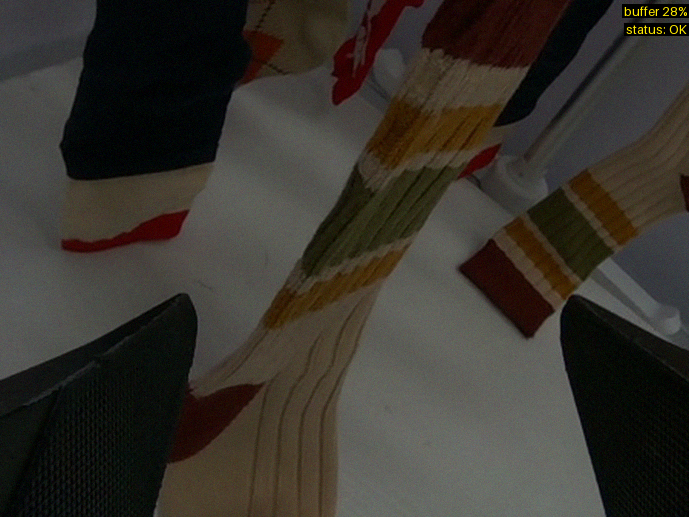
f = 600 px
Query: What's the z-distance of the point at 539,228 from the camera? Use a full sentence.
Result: Looking through the camera, the point at 539,228 is about 43.0cm away.
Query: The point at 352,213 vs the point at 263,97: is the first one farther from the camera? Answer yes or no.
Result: no
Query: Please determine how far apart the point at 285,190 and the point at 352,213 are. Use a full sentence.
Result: The 3D distance between the point at 285,190 and the point at 352,213 comes to 29.2cm.
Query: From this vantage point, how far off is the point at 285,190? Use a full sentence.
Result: The point at 285,190 is at a depth of 42.0cm.
